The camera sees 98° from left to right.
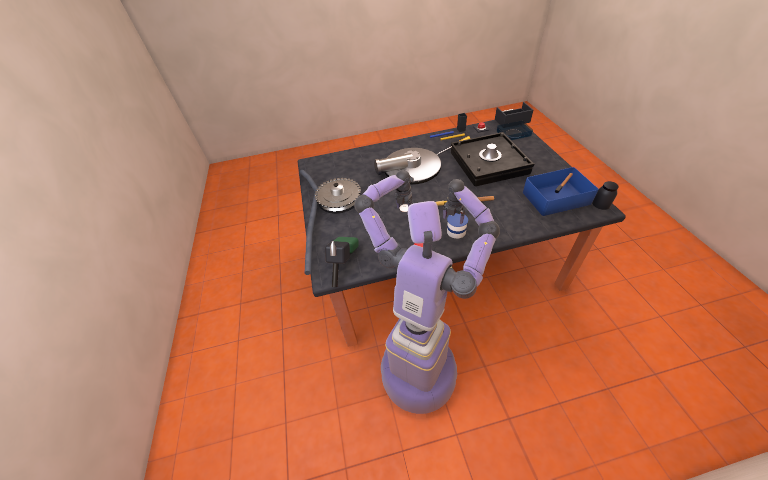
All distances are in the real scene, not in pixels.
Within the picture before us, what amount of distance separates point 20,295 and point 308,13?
293.1 cm

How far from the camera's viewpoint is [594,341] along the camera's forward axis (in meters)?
2.071

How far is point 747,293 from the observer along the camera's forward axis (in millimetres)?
2206

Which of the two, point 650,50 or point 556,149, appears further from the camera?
point 556,149

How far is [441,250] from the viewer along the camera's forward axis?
5.663 ft

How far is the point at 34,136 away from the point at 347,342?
1899mm

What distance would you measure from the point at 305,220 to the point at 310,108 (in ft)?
7.053

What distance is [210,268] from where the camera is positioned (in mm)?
2732

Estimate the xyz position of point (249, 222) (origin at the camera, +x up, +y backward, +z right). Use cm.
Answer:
(16.0, -307.6, -123.3)

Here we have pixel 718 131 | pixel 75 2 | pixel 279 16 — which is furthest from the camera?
pixel 279 16

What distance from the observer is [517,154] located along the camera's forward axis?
213.8 cm

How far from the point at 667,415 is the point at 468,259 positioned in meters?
1.522

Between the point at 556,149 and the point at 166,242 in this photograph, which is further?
the point at 556,149

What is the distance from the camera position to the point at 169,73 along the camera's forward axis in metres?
3.101

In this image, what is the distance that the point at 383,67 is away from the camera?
3.517 metres

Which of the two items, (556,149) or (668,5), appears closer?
(668,5)

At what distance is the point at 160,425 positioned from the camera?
6.366ft

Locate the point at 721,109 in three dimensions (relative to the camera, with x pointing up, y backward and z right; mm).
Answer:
(859, -2208, 2221)

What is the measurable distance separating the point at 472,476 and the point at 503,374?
0.562 m

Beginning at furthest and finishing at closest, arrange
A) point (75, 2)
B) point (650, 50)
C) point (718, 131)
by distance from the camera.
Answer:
point (650, 50) → point (718, 131) → point (75, 2)

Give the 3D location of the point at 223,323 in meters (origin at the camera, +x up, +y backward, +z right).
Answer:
(-0.590, -2.370, -1.134)

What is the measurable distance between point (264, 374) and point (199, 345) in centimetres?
54.5

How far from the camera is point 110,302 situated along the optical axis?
1.820m
